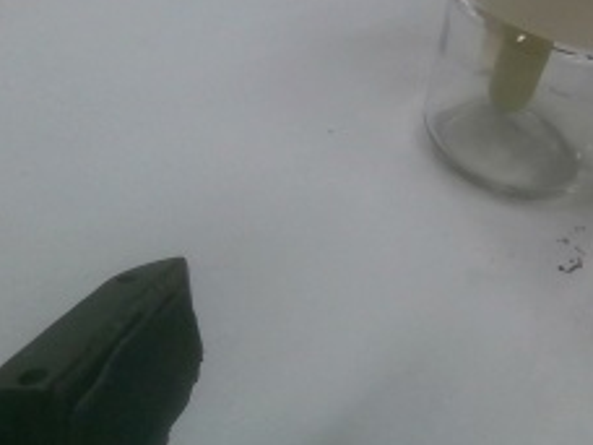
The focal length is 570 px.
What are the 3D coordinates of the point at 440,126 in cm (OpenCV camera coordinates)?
(6.0, -4.0, 23.0)

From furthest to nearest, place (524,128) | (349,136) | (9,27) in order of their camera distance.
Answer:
(9,27) → (349,136) → (524,128)

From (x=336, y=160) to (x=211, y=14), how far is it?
134 millimetres

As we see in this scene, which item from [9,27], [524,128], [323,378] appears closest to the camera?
[323,378]

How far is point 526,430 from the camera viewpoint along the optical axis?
0.501 ft

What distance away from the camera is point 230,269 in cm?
19.2

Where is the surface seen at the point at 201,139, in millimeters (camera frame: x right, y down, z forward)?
(-38, -34, 243)

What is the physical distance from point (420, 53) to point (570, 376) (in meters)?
0.202

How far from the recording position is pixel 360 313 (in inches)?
7.12

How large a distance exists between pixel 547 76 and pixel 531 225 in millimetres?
60

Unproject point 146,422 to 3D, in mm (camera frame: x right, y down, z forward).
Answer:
(-19, 26, 77)

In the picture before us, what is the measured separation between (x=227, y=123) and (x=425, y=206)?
0.093 m

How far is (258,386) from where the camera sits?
0.160 m

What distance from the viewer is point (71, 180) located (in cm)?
22.0

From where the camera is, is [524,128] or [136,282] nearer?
[136,282]

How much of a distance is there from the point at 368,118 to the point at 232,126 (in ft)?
0.201

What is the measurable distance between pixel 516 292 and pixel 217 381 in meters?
0.106

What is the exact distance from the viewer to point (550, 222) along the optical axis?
218 millimetres

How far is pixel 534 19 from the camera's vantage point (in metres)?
0.176

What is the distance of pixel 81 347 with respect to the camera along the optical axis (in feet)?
0.227

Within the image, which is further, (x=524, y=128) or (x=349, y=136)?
(x=349, y=136)

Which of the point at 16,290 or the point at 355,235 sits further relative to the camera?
the point at 355,235

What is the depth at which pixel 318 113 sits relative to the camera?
0.262 metres
